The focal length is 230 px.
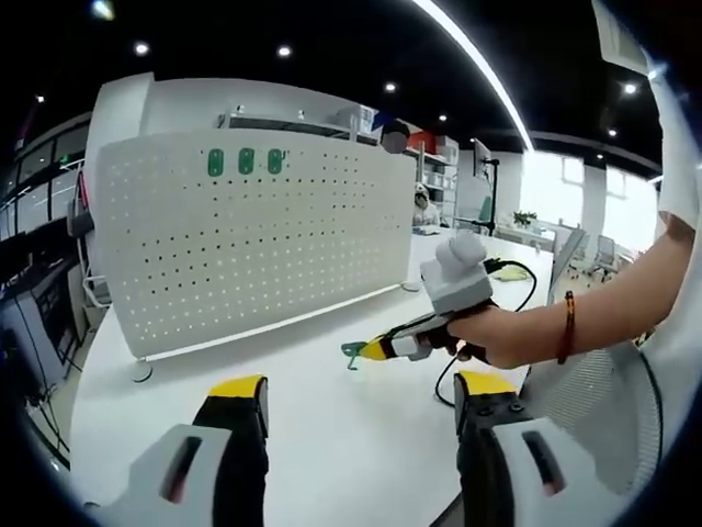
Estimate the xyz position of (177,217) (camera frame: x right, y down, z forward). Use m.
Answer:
(-0.274, -0.077, 0.269)

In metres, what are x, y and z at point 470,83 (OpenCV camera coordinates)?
(1.748, -2.858, 2.410)

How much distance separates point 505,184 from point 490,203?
3.801 m

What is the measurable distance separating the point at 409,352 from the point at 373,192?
38.4cm

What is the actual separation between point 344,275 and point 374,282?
0.107 meters

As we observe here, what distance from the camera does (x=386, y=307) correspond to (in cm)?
54.5

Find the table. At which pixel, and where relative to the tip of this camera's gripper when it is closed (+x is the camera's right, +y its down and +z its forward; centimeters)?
(329, 439), offset (-3.0, 14.9, 9.2)

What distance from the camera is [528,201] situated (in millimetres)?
4207

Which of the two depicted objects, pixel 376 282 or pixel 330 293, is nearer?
pixel 330 293

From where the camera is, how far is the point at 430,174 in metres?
3.831

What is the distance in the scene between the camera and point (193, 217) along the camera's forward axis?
0.287 m

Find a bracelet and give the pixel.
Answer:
(569,327)

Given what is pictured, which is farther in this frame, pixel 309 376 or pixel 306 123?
pixel 306 123

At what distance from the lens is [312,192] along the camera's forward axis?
41.5 centimetres

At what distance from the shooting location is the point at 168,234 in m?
0.265

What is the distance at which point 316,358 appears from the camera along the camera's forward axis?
363mm

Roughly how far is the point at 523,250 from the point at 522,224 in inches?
98.60

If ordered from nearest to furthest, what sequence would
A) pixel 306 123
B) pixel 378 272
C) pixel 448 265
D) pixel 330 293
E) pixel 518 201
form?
pixel 448 265 → pixel 330 293 → pixel 378 272 → pixel 306 123 → pixel 518 201

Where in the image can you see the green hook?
[354, 351]

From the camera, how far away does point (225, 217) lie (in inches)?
12.72
